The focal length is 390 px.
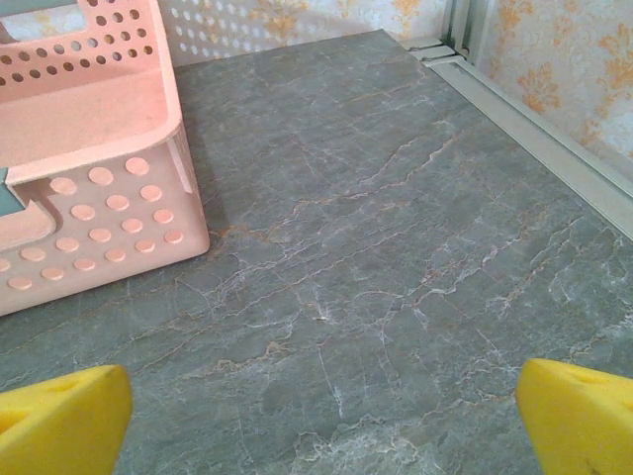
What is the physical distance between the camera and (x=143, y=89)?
0.357 m

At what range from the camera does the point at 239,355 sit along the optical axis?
175 millimetres

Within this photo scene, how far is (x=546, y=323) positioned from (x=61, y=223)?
0.722 ft

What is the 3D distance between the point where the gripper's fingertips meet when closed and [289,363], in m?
0.082

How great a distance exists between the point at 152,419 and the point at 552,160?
0.980ft

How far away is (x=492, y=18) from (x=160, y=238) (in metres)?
0.414

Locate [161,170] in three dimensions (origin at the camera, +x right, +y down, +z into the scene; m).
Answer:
(-0.068, -0.027, 0.164)

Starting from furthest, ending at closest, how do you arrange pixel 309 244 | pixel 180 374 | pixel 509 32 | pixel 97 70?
pixel 509 32, pixel 97 70, pixel 309 244, pixel 180 374

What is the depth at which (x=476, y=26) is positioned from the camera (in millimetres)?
425

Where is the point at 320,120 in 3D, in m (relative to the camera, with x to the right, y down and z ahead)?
(0.000, -0.091, 0.308)

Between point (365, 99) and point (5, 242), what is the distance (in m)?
0.264

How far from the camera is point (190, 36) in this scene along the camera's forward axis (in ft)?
1.258

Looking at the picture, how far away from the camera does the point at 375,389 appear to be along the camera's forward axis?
0.161m

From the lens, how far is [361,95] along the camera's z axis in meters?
0.332

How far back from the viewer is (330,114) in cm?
31.3

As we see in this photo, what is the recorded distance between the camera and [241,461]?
0.146 metres

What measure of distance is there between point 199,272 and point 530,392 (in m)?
0.167

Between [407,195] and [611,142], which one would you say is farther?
[611,142]

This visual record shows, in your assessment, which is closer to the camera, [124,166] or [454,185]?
[124,166]

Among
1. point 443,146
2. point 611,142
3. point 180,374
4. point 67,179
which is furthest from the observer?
point 611,142

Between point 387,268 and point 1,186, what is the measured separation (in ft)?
0.548

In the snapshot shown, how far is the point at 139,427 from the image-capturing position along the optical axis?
0.513 feet

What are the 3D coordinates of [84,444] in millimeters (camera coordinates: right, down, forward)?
(-48, 43, 78)

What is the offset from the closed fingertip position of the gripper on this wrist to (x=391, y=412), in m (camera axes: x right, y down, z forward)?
(0.028, 0.036, 0.061)

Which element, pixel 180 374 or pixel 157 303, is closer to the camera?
pixel 180 374

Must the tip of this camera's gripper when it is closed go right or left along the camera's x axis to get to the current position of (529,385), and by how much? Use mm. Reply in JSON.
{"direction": "right", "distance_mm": 49}

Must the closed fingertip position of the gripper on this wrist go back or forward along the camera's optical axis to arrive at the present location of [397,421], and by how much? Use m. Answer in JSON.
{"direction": "forward", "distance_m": 0.059}
